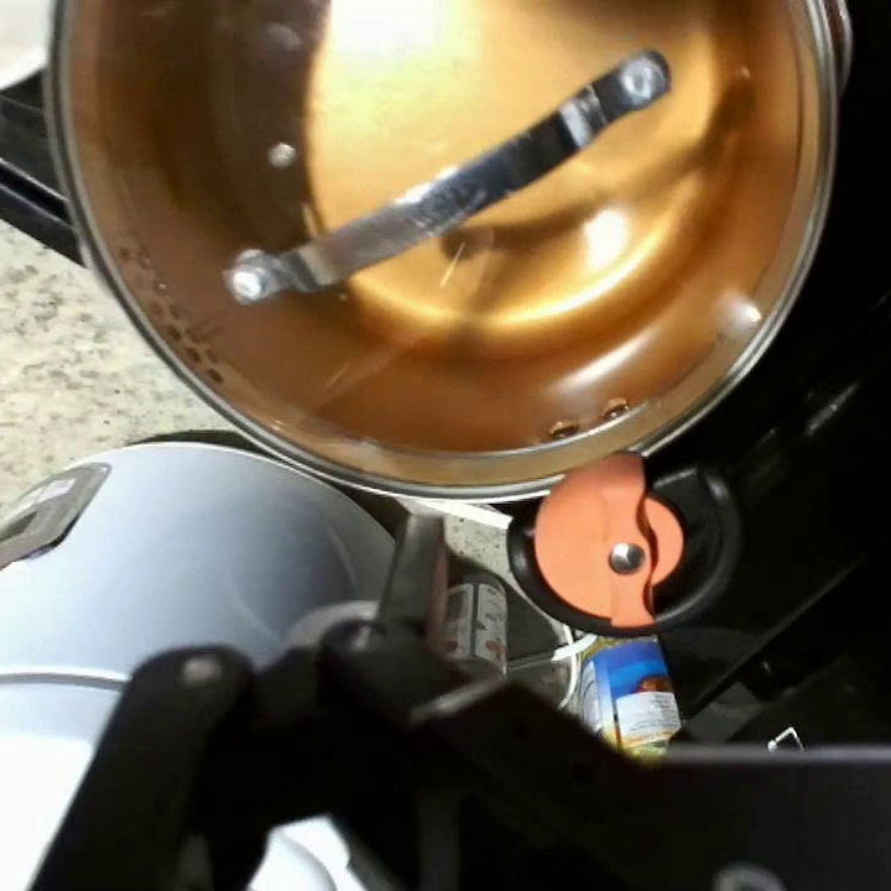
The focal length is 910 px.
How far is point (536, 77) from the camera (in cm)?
38.3
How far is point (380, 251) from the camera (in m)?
0.227
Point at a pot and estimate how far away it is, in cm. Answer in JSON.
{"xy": [447, 212], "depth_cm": 22.1}
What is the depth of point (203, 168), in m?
0.332
